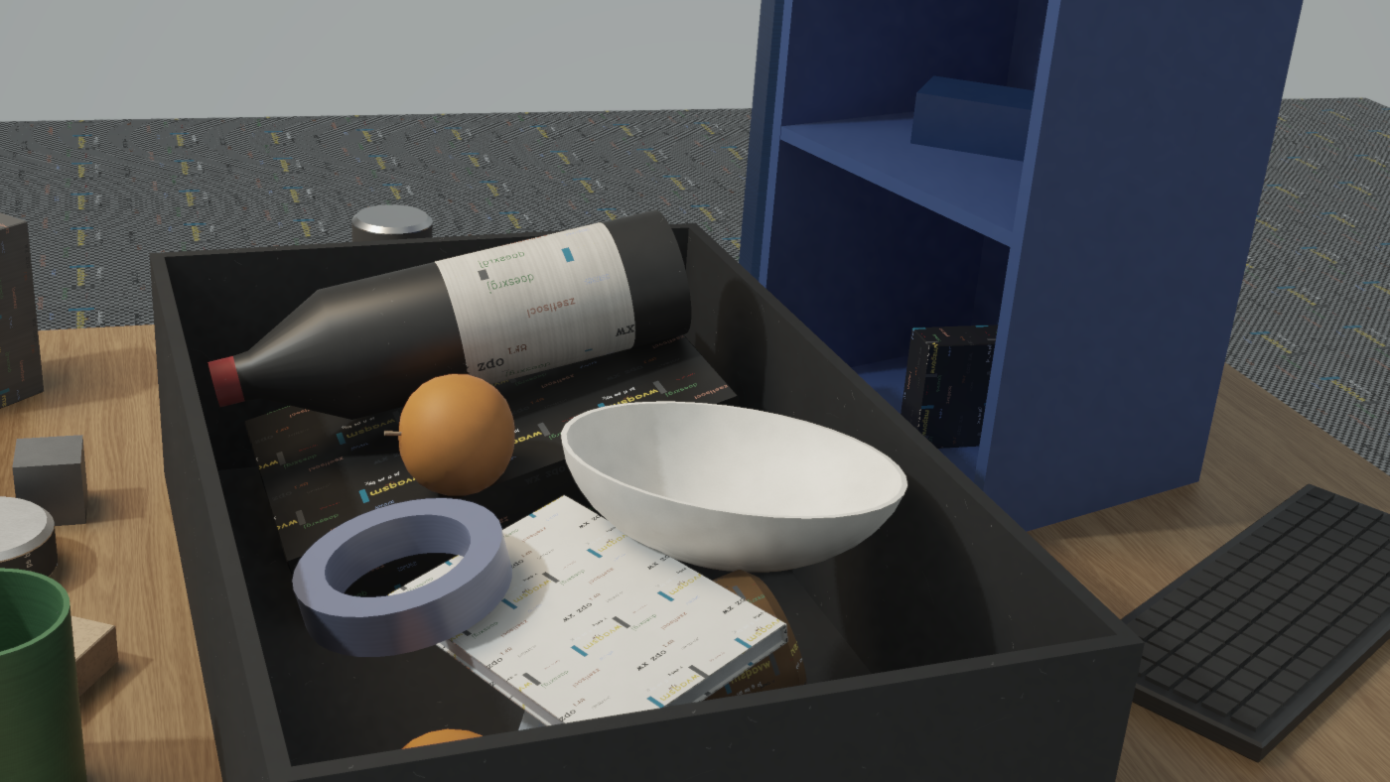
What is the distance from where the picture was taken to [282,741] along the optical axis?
0.679m

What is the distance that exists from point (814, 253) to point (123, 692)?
0.661 metres

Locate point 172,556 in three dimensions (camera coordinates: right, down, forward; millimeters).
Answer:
(-347, 110, 1127)

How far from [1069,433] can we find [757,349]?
0.783 ft

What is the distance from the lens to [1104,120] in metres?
1.118

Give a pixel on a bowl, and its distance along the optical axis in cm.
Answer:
(732,478), 101.0 cm

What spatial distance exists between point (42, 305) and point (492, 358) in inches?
121.80

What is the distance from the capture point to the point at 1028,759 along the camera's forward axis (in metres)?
0.798

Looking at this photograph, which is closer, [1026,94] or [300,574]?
[300,574]

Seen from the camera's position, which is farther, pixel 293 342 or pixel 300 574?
pixel 293 342

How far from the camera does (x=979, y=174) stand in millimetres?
1244

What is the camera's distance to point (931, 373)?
1303 mm

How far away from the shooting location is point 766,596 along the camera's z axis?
0.857m

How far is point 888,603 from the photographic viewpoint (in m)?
1.023

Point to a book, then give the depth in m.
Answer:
(605, 623), 0.842 m

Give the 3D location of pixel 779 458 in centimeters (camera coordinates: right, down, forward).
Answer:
(5.1, 4.1, 101.5)

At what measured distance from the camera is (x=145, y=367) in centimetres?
139.3

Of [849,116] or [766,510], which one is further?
[849,116]

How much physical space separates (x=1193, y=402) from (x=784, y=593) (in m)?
0.380
